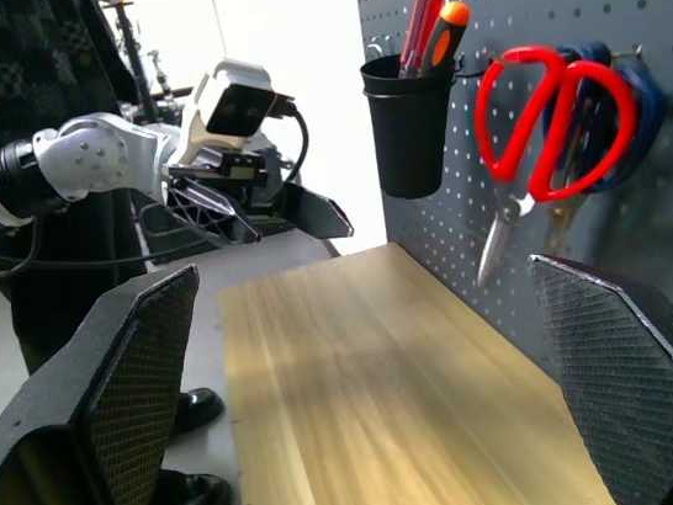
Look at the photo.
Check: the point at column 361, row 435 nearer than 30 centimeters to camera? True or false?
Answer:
False.
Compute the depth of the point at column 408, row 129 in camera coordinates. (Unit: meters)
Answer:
It's 0.422 meters away.
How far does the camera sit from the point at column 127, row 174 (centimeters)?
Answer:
I'd say 38.2 centimeters.
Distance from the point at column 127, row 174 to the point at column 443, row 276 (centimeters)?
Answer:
Roughly 40.4 centimeters.
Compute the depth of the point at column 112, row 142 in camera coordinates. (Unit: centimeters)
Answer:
Its depth is about 37.2 centimeters.
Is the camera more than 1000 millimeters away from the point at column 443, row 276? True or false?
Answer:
False.
